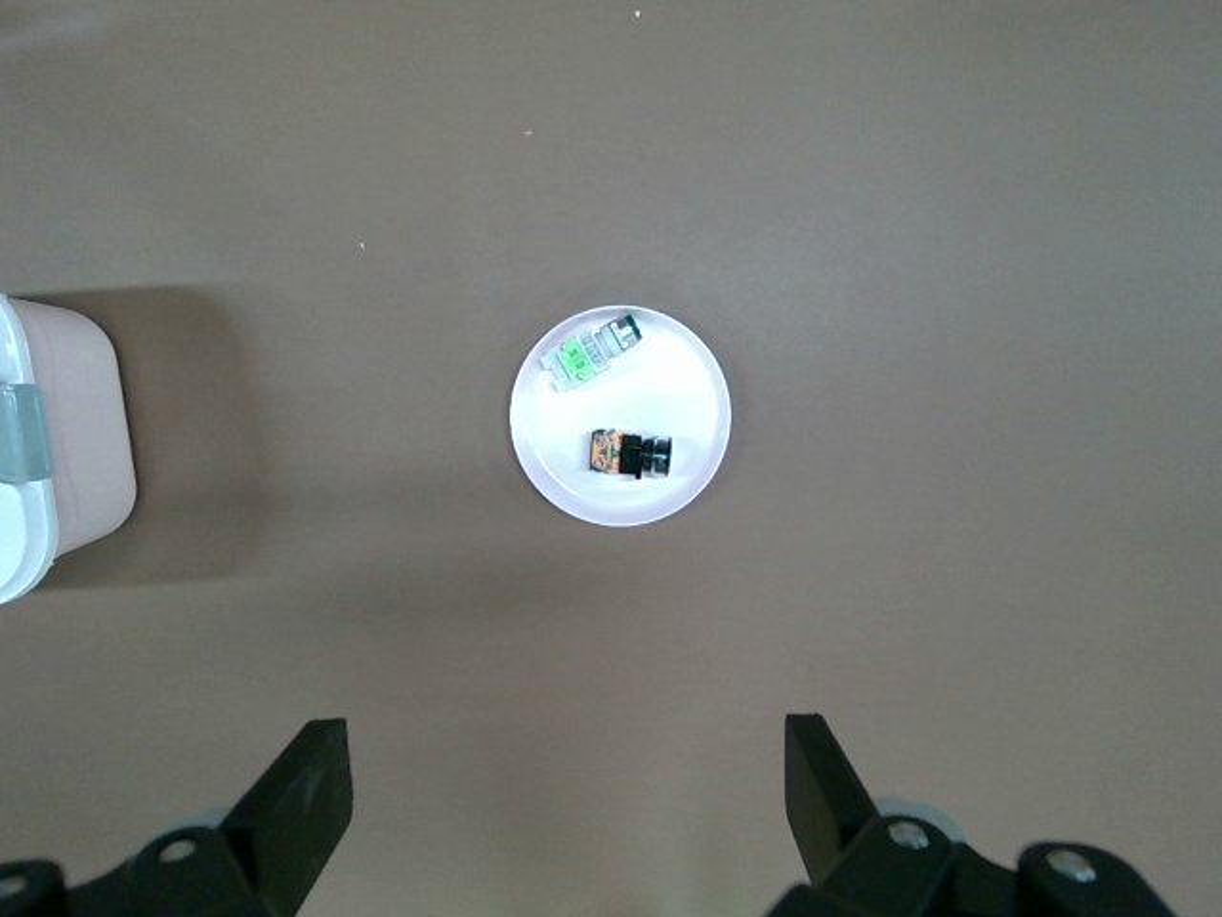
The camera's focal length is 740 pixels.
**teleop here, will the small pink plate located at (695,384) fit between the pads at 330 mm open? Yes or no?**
yes

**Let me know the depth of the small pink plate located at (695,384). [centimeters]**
~63 cm

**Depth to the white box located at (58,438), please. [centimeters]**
~53 cm

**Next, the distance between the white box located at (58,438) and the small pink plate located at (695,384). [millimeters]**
~486 mm

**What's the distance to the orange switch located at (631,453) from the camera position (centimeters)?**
~62 cm

